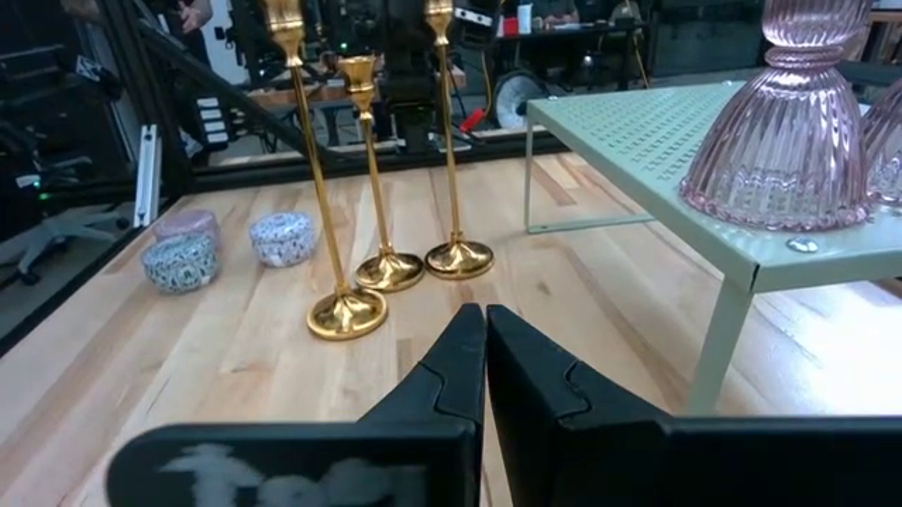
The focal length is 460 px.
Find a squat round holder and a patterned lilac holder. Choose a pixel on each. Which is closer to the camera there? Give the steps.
Squat round holder: pixel (179, 261), depth ≈ 41.7 cm
Patterned lilac holder: pixel (192, 220), depth ≈ 48.7 cm
Depths: 41.7 < 48.7
Answer: squat round holder
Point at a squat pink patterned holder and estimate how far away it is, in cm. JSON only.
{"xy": [778, 171], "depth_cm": 17.3}
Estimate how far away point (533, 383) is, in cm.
7.0
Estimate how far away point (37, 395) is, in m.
0.325
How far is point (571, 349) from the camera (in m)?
0.327
